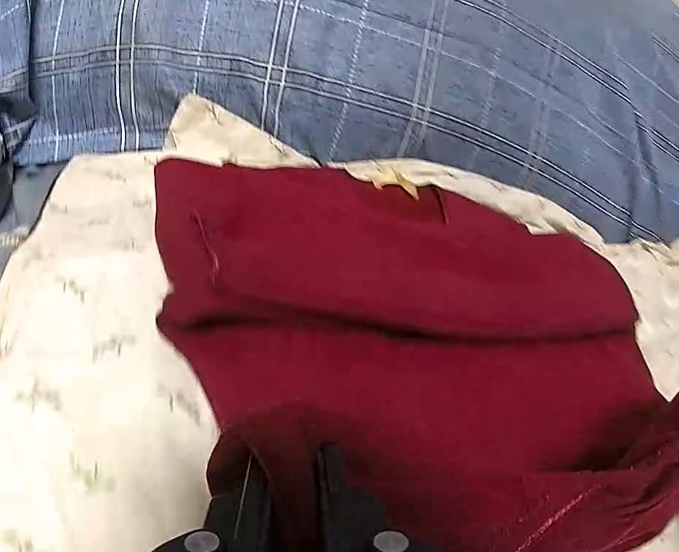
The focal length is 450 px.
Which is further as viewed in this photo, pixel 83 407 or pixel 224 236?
pixel 224 236

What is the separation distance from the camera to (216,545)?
0.069 m

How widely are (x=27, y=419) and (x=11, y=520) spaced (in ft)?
0.165

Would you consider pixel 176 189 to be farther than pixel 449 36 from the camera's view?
No

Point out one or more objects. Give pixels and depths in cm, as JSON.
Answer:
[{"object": "dark red garment", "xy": [388, 314], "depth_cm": 25.1}, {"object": "cream leaf-print cushion", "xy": [61, 409], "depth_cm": 17.2}, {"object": "blue plaid quilt", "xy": [351, 23], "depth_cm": 40.3}]

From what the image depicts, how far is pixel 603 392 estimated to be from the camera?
10.44 inches

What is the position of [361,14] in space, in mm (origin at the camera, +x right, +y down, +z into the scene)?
(28, -268, 402)

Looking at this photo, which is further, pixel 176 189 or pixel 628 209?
pixel 628 209

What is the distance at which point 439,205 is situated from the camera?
43.5 cm

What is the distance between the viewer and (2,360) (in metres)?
0.185

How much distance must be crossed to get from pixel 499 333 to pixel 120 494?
23.9 centimetres

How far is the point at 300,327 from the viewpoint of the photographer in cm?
23.6

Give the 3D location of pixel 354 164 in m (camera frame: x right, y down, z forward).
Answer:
(0.017, -0.115, 0.455)

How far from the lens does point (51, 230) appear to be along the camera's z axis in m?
0.275

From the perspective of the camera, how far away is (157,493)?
158mm

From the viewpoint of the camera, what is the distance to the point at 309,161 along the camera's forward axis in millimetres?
438

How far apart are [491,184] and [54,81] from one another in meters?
0.476

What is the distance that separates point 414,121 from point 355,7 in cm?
13.5
